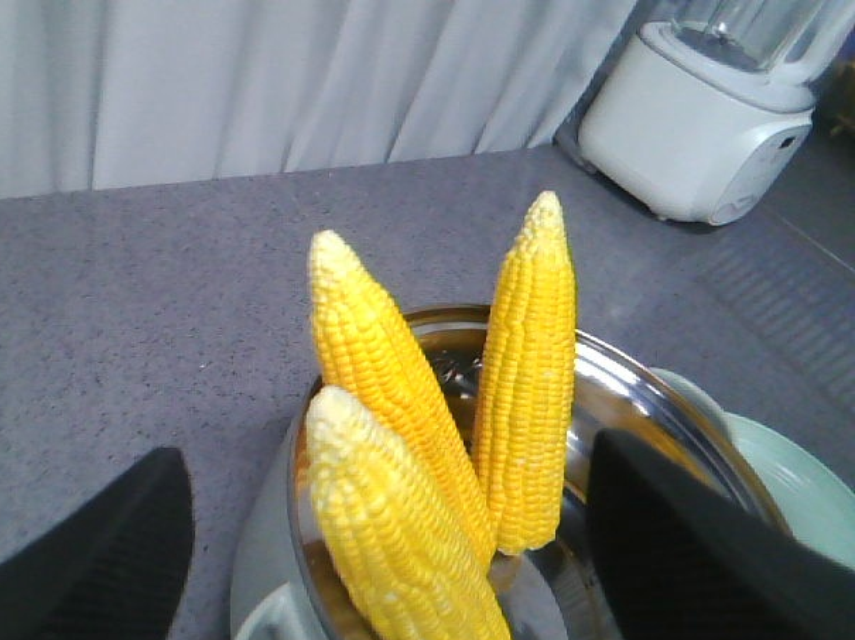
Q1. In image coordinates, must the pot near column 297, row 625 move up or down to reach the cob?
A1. Up

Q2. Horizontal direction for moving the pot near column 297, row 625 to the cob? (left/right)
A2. Right

